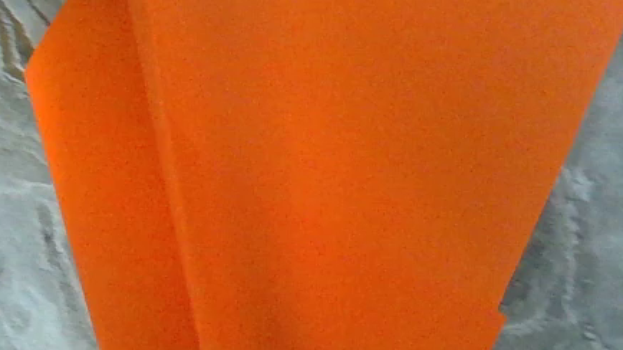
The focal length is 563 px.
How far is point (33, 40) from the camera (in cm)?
10.6
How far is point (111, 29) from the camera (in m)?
0.105
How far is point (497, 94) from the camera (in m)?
0.104
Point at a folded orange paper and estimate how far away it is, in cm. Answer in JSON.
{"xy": [355, 167], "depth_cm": 10.3}
